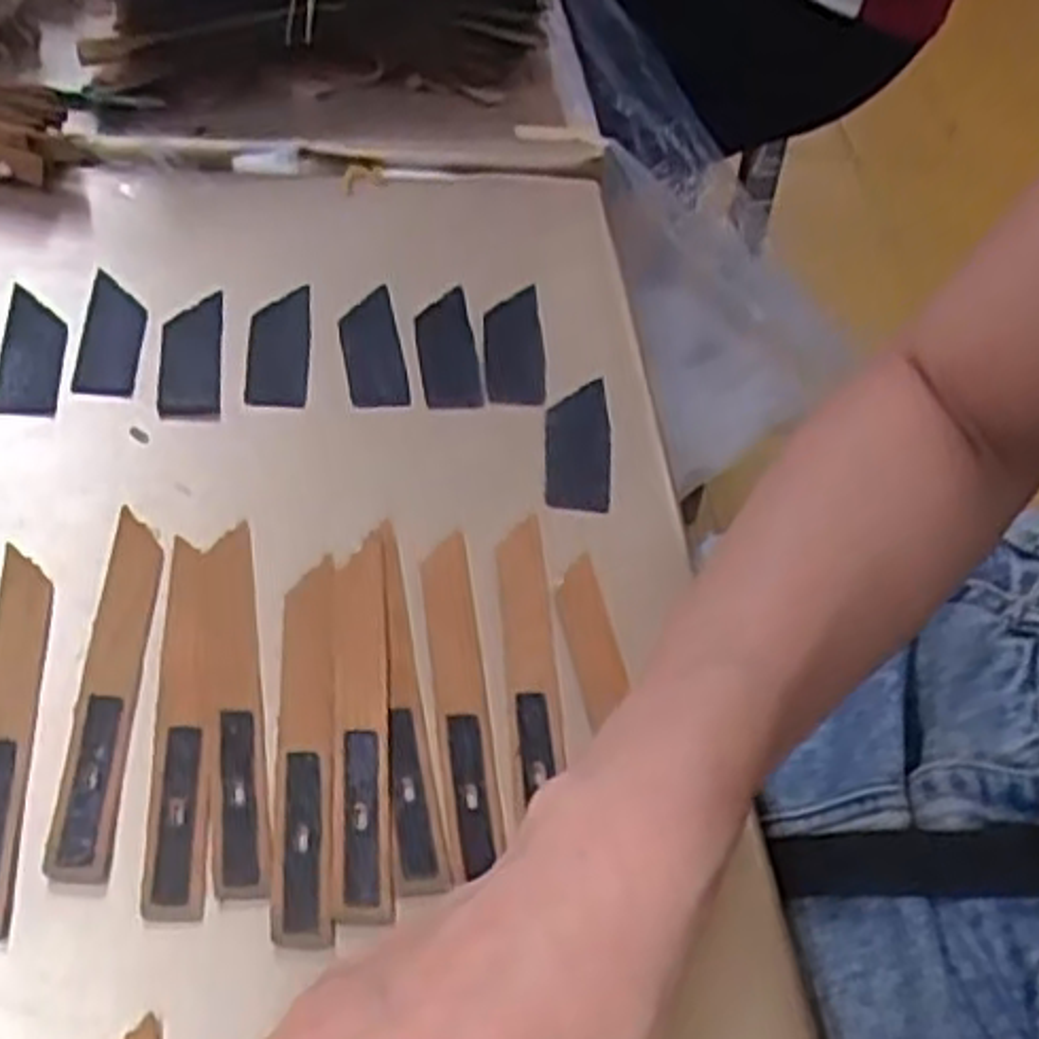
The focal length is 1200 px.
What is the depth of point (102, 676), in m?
0.362
